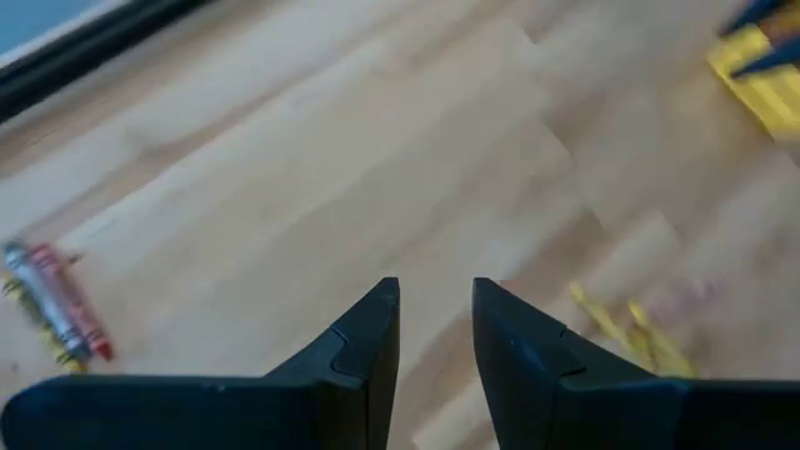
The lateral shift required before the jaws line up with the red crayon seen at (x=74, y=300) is 23.4 cm to the left.
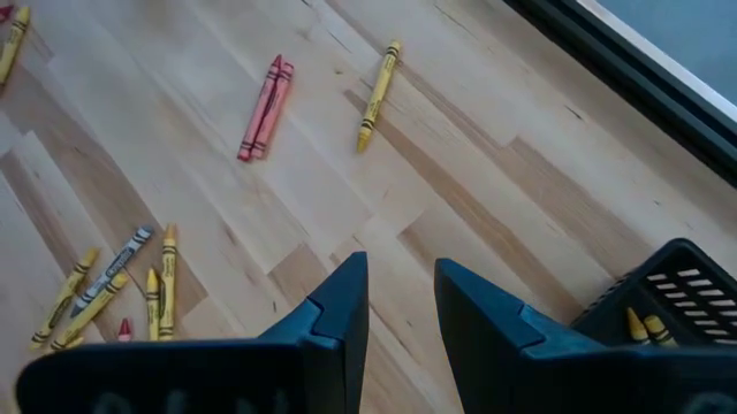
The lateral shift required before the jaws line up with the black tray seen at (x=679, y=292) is 16.8 cm to the right.
